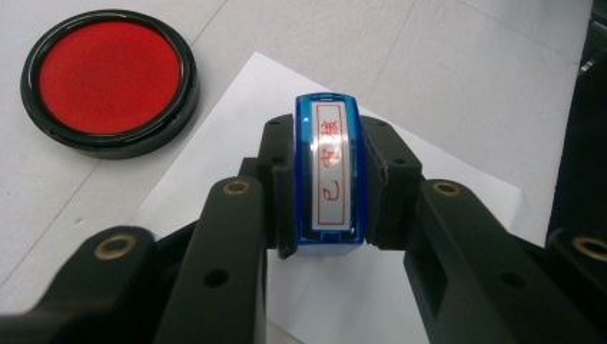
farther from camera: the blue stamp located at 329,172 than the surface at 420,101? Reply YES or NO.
NO
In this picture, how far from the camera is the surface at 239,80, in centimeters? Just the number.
15.2
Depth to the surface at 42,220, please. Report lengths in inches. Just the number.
4.8
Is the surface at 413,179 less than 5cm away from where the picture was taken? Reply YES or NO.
NO
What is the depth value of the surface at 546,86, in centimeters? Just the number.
18.0
